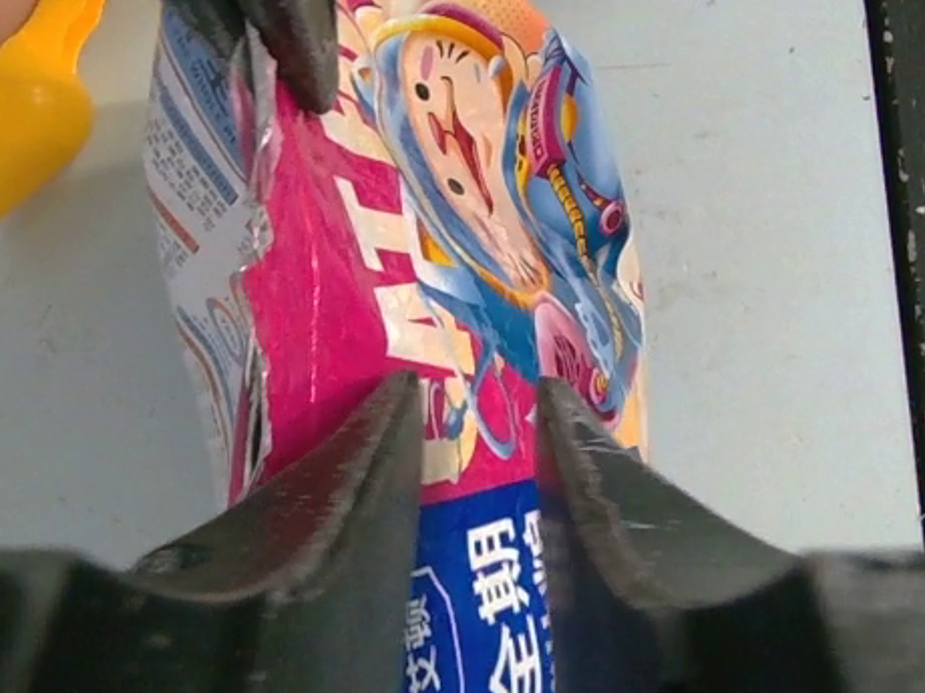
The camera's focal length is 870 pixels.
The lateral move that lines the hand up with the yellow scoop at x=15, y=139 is 9 inches to the left.
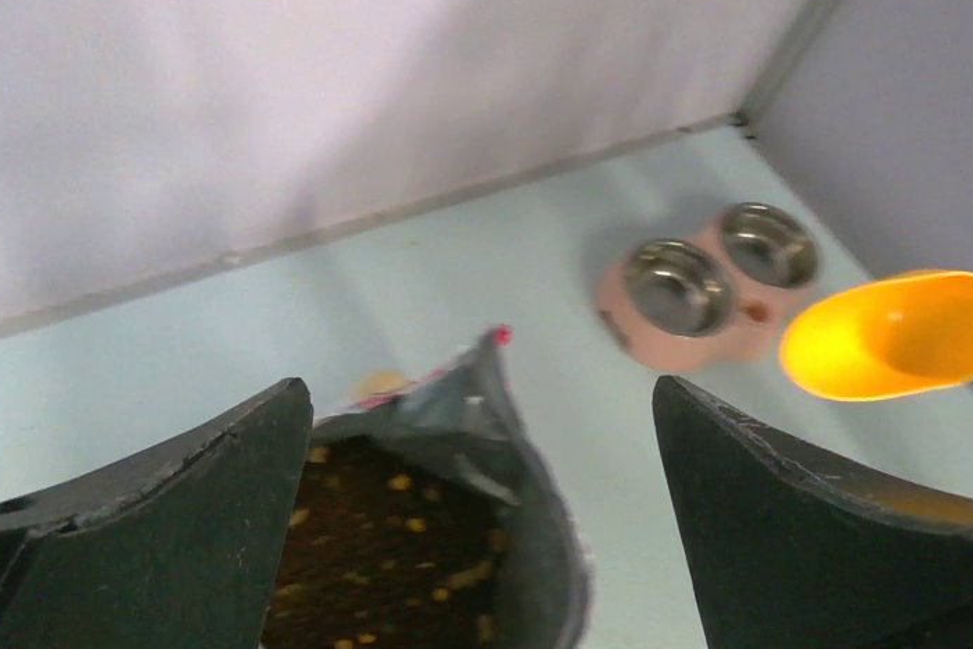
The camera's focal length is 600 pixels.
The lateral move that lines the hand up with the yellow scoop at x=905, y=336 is 9 inches to the right.
